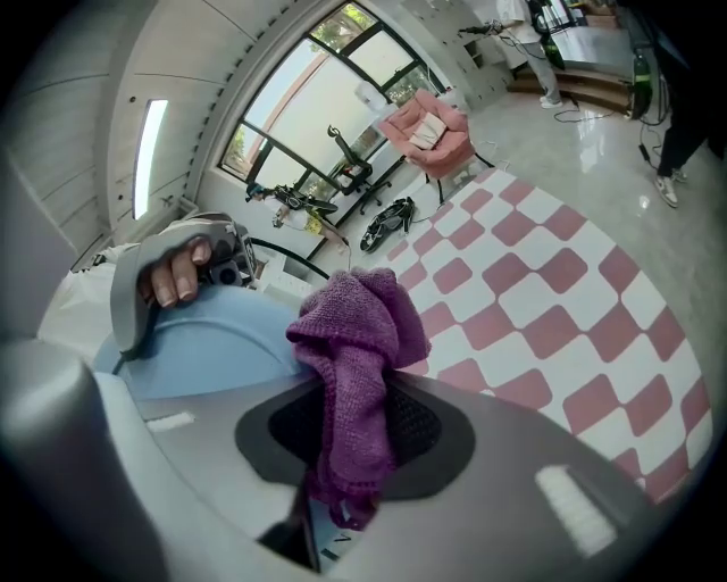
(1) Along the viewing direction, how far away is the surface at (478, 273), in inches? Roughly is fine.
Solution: About 13 in
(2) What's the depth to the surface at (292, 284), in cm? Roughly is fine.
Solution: About 294 cm
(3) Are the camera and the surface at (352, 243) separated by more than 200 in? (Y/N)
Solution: N
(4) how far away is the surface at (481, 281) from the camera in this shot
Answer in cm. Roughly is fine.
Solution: About 32 cm
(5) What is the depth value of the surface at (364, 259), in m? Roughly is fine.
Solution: About 2.19 m
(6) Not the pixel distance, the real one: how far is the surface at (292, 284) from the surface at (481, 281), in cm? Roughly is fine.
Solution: About 299 cm
